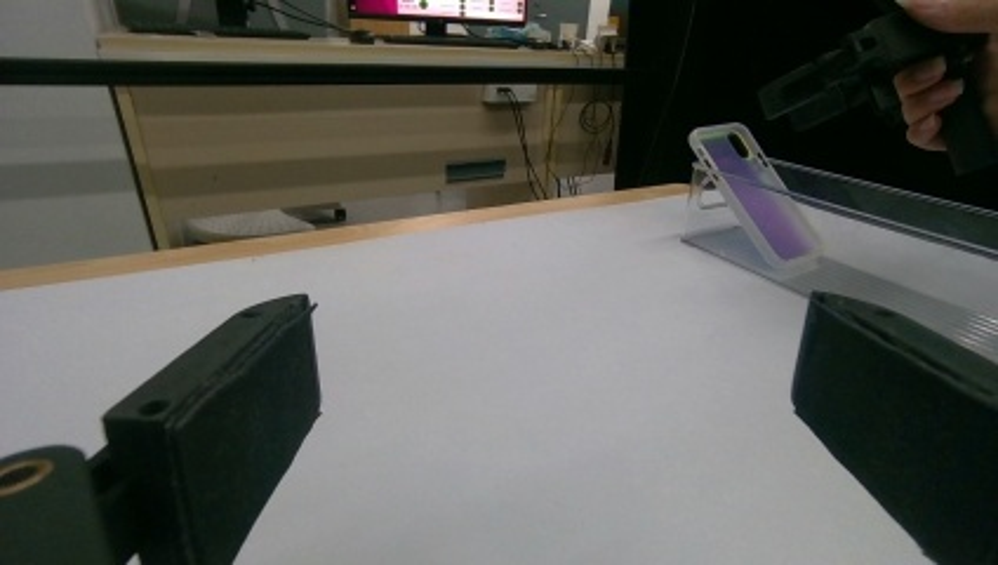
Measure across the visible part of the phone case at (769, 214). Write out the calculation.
Real size: about 15.3 cm
Edges: (710, 124), (803, 266)
Size in the image = sqrt((803 - 710)^2 + (266 - 124)^2) = 170 px
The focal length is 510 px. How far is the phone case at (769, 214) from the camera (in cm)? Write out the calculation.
Distance = focal length * real size / size in the image = 510 * 15.3 / 170 = 45.9 cm
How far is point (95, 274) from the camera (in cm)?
40.0
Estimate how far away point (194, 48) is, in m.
1.142
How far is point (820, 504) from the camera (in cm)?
20.7
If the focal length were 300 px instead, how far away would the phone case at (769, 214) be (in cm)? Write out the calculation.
Distance = focal length * real size / size in the image = 300 * 15.3 / 170 = 27.0 cm
